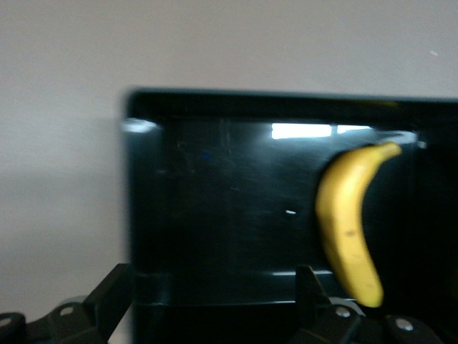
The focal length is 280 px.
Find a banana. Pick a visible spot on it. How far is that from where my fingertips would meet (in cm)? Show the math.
Where the fingertips would meet: pixel (213, 280), depth ~ 16.4 cm
Banana: pixel (346, 180), depth ~ 28.7 cm
Ahead = object depth - fingertip depth = 28.7 - 16.4 = 12.3 cm
Right of the fingertips ~ 12.9 cm
Down from the fingertips ~ -5.6 cm
Total distance = sqrt(ahead**2 + right**2 + down**2) = sqrt(12.3**2 + 12.9**2 + (-5.6)**2) = 18.7 cm
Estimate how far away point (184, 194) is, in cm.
31.1
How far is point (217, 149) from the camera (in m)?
0.308
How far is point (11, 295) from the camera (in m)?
0.310
